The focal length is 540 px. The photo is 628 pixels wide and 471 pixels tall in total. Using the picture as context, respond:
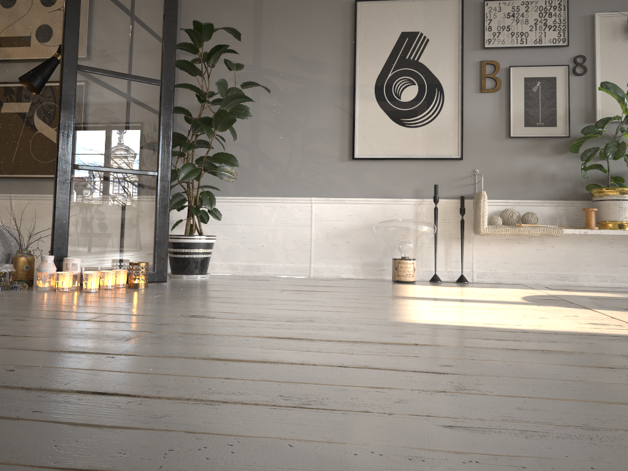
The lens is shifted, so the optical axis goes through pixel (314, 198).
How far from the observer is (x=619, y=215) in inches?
139

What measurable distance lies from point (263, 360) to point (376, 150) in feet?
9.51

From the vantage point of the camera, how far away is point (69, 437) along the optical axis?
82 centimetres

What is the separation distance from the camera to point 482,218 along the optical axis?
3637mm

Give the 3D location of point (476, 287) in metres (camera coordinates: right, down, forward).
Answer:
(1.05, 0.58, 3.52)

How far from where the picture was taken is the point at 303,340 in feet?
5.29

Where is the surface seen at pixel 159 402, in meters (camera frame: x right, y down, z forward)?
(-0.29, 0.38, 1.00)

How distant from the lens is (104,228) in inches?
121

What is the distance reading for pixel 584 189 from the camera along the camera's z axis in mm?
3853

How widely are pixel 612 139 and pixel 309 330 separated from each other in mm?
2840

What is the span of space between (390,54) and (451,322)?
2.60 metres

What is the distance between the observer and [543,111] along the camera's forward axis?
3.91 metres

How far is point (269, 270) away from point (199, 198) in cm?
77

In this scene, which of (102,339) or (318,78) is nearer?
(102,339)

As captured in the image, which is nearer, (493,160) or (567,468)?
(567,468)

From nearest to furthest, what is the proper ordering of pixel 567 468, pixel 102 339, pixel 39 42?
pixel 567 468 < pixel 102 339 < pixel 39 42

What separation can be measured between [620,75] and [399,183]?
68.1 inches

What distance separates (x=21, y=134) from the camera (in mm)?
4490

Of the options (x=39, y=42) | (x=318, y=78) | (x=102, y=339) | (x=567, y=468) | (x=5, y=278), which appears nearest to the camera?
(x=567, y=468)

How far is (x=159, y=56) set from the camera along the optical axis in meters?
3.29

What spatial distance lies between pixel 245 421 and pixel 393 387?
354 millimetres

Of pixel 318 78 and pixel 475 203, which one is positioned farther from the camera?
pixel 318 78

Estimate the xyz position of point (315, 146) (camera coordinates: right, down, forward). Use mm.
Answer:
(12, -395, 4153)
